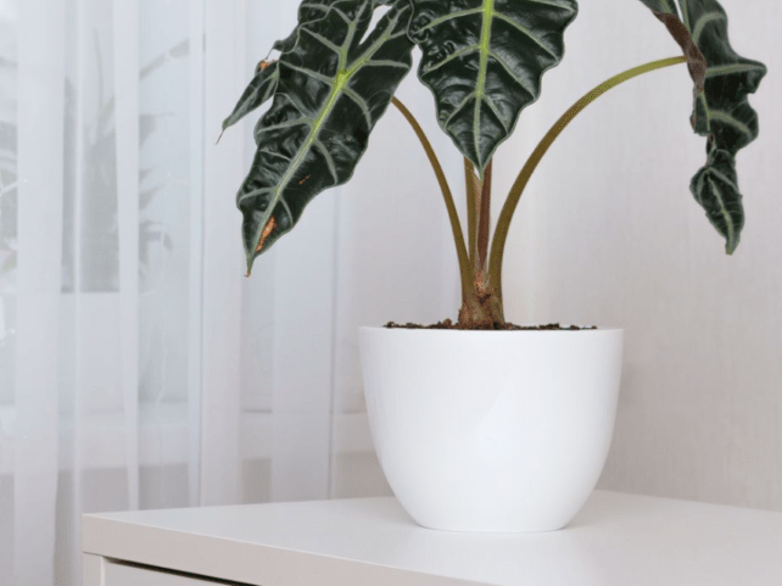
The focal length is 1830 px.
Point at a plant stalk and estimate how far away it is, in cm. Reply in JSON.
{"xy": [542, 151], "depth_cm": 120.6}
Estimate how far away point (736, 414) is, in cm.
135.5
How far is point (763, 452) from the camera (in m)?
1.332
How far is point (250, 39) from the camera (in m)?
1.536
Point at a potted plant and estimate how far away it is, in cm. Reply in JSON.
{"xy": [482, 73], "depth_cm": 105.6}
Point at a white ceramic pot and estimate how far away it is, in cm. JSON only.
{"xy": [492, 423], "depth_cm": 113.5}
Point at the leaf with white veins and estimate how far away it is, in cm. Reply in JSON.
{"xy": [489, 21], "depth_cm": 107.4}
